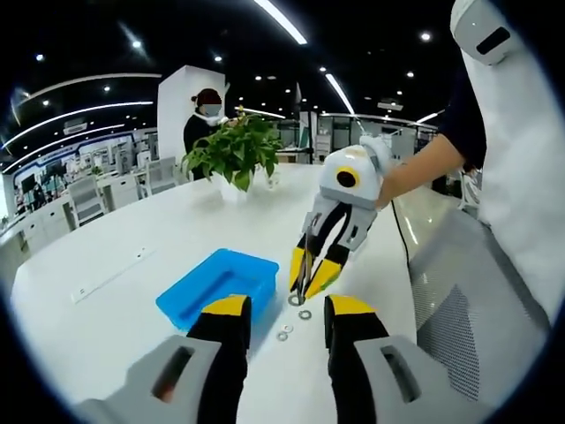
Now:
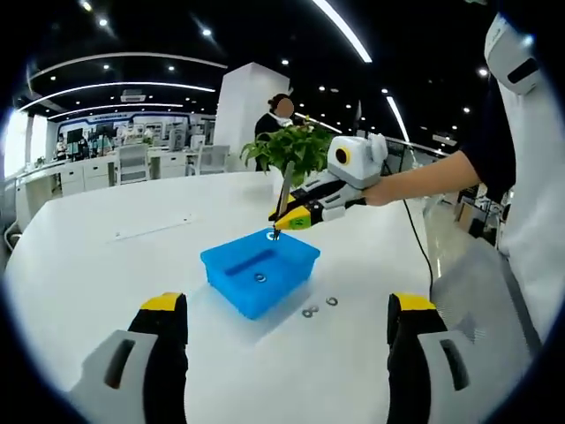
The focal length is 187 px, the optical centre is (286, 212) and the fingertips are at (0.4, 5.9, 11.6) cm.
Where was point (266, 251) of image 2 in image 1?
[223, 273]
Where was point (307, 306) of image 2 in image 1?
[281, 327]
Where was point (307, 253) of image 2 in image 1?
[266, 268]
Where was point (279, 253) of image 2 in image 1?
[237, 273]
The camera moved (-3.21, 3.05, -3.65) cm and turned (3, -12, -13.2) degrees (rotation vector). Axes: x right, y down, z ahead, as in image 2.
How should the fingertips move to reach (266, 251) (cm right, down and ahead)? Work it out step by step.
Match in image 1: (223, 273)
Lens distortion: too large to triangulate
Depth by eye: about 37.4 cm
Right of the camera: about -4.1 cm
Down from the camera: about 8.0 cm
Offset = (right, down, depth) - fingertips = (-4.1, 8.0, 37.4) - (0.4, 5.9, 11.6) = (-4.5, 2.1, 25.8) cm
If I closed now, would that point be between the fingertips? no
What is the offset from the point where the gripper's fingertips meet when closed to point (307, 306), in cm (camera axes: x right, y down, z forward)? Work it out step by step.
Match in image 1: (281, 327)
Lens distortion: too large to triangulate
Depth by eye: about 25.3 cm
Right of the camera: about 3.2 cm
Down from the camera: about 14.2 cm
Offset = (right, down, depth) - fingertips = (3.2, 14.2, 25.3) - (0.4, 5.9, 11.6) = (2.8, 8.3, 13.7) cm
If I closed now, would that point be between the fingertips? no
